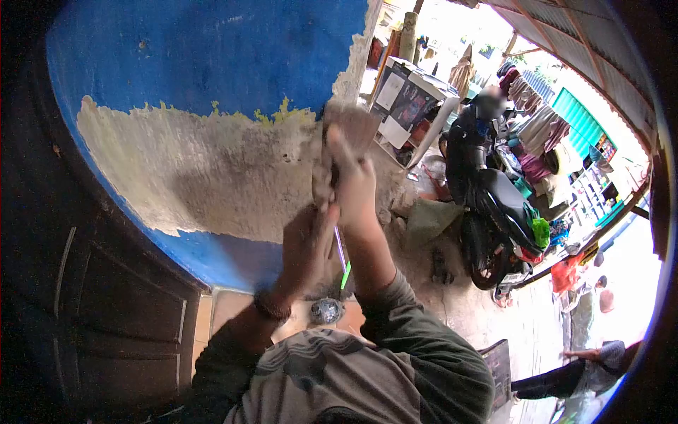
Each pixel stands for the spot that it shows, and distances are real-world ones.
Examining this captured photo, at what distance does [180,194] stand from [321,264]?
0.363 meters

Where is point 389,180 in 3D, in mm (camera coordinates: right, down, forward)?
(529, -229, 2044)

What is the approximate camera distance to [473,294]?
4.876ft

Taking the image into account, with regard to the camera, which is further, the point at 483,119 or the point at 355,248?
the point at 483,119

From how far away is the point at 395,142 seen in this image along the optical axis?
1.934m

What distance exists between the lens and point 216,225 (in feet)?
1.625

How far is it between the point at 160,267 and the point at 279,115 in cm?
90.2

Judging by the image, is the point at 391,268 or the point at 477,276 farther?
the point at 477,276

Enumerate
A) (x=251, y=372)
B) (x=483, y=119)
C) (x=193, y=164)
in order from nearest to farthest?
(x=251, y=372) → (x=193, y=164) → (x=483, y=119)

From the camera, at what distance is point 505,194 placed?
112.0 centimetres

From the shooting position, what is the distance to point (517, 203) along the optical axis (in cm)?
100.5

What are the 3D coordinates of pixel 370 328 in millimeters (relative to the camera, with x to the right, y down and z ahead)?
(60, 203, 315)

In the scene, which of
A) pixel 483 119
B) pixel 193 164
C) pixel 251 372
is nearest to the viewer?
pixel 251 372

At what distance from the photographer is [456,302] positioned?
4.655 ft

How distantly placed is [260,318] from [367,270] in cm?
16.8

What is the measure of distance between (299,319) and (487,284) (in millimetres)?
1527

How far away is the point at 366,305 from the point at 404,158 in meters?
2.006

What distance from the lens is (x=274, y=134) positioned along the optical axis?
282 mm

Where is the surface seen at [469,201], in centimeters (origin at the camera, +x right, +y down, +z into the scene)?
(107.2, -2.3, 149.3)

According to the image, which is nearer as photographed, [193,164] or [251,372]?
[251,372]

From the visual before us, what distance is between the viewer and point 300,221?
0.849ft

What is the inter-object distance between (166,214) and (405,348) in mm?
617

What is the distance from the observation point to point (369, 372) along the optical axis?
0.196 m
